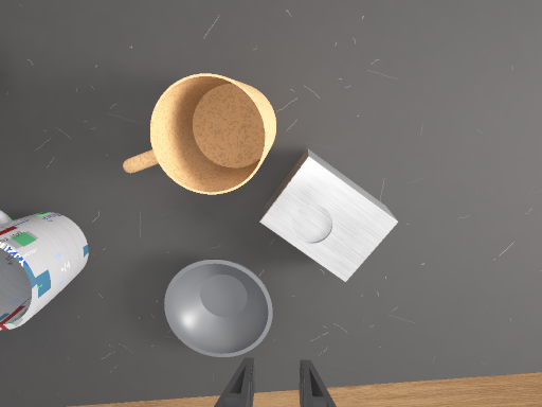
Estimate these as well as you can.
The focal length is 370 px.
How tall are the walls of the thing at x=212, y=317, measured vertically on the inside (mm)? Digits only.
25
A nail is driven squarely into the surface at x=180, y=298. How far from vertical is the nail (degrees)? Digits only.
48
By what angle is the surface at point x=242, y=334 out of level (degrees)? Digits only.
47
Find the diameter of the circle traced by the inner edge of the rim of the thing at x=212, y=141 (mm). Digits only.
69
